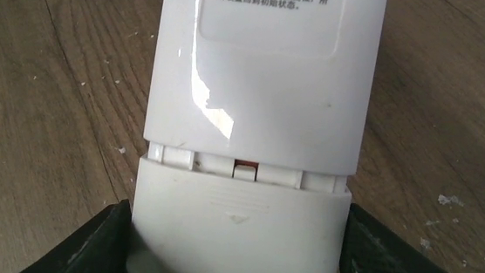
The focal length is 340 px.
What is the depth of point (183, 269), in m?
0.084
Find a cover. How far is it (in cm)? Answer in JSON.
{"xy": [236, 237], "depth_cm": 8.3}
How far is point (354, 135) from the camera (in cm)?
8.4
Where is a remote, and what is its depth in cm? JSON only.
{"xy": [270, 58], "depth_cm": 8.3}
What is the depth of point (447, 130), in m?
0.320
